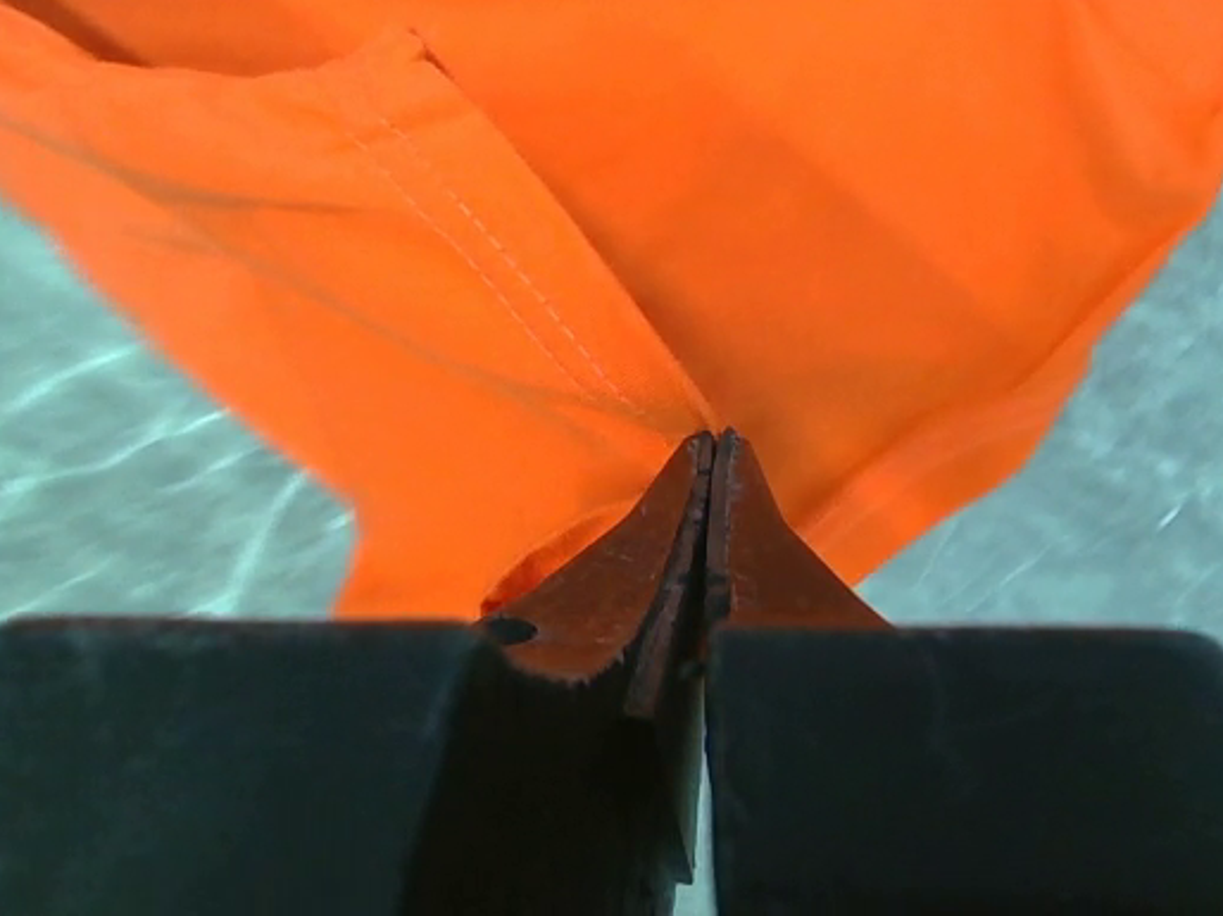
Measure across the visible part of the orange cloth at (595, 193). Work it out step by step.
Physical size ≈ 36.3 cm
Opposite edges: (1, 193), (1214, 193)
Size in the image = 1214 - 1 = 1213 px
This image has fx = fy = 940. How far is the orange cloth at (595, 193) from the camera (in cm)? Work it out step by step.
Distance from the camera = focal length * physical size / size in the image = 940 * 36.3 / 1213 = 28.1 cm
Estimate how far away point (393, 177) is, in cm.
25.4
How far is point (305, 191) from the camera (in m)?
0.26
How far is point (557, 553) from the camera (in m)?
0.29
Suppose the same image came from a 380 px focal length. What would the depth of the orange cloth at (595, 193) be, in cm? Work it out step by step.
Distance from the camera = focal length * physical size / size in the image = 380 * 36.3 / 1213 = 11.4 cm
